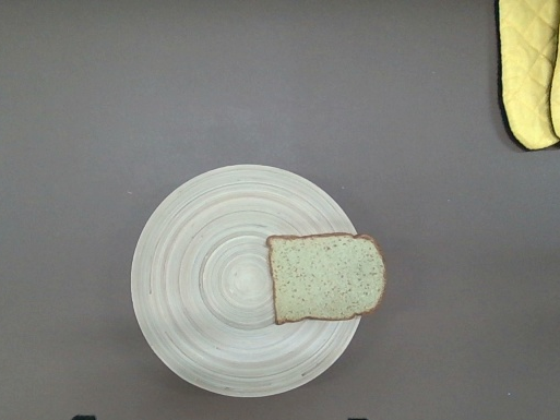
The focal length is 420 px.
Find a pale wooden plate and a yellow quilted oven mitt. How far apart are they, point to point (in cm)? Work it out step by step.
Pale wooden plate: pixel (197, 288), depth ~ 56.0 cm
Yellow quilted oven mitt: pixel (547, 70), depth ~ 53.9 cm
Difference across the image ~ 53.3 cm
Depth difference = 56.0 - 53.9 = 2.1 cm
Straight-line distance = sqrt(difference across the image**2 + depth difference**2) = sqrt(53.3**2 + 2.1**2) = 53.3 cm
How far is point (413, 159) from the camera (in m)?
0.563
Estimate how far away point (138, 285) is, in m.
0.537
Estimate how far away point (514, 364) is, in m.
0.599
